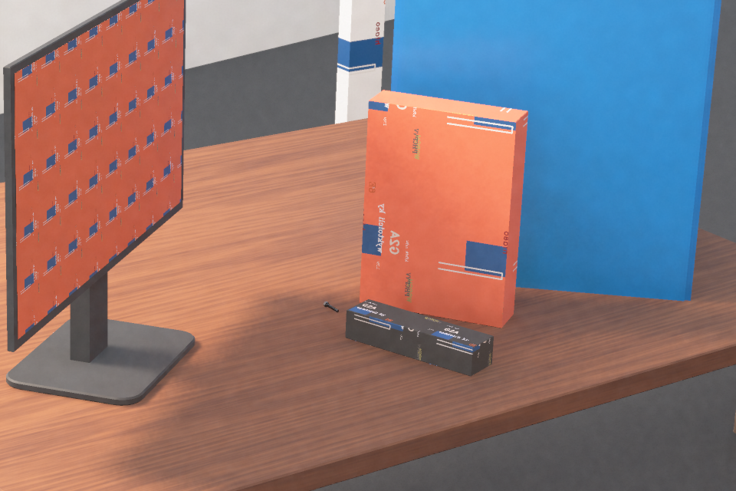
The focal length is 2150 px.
Tell me the distance from the viewpoint to the box @ column 442, row 206. I need it in m. -> About 2.7 m.
In terms of depth, which comes first from the camera: pixel column 586, row 189 or pixel column 307, row 16? -> Pixel column 586, row 189.
whether pixel column 596, row 450 is farther from the viewer than pixel column 537, row 189 -> Yep.
I'd like the distance from the camera to the monitor @ column 92, row 196. I need it in m. -> About 2.5 m.
Not the pixel distance, the real one: how far is the monitor @ column 92, row 196 from the box @ column 442, row 206? I need it in m. -> About 0.5 m.
